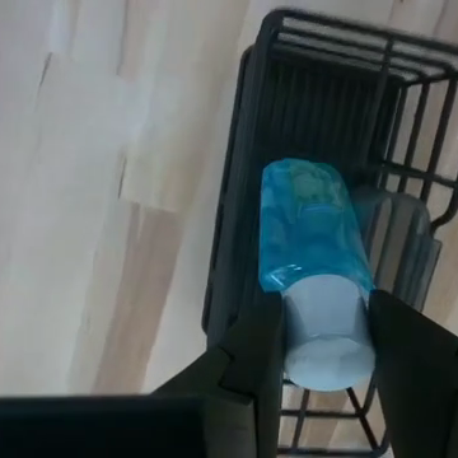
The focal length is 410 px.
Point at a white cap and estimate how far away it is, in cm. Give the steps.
Location: (330, 349)
Opposite edges: (329, 275), (329, 389)
Apparent size = 389 - 275 = 114 px
Real size ≈ 2.7 cm
Distance = focal length × real size / apparent size = 410 × 2.7 / 114 = 9.7 cm
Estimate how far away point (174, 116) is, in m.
0.21
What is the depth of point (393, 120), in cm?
22.9
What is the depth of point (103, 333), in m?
0.24
